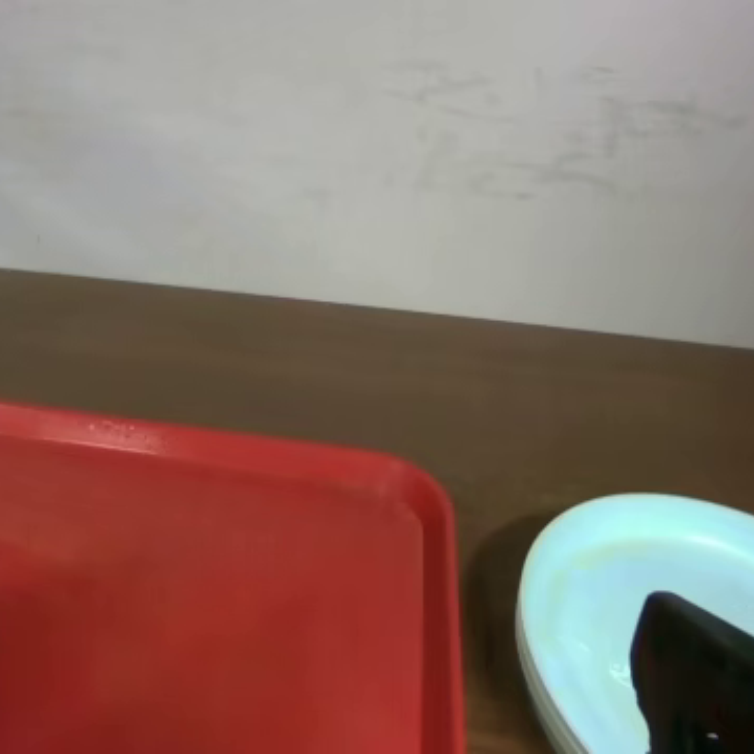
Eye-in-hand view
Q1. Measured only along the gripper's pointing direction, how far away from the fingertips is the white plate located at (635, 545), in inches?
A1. 7.8 inches

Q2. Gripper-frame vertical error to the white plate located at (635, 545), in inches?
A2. Down by 5.7 inches

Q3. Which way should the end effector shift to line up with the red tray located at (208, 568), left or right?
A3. Left

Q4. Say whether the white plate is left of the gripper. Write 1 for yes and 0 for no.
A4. 0

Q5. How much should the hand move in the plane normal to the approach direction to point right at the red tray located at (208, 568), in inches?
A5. Left by 1.9 inches and down by 6.0 inches

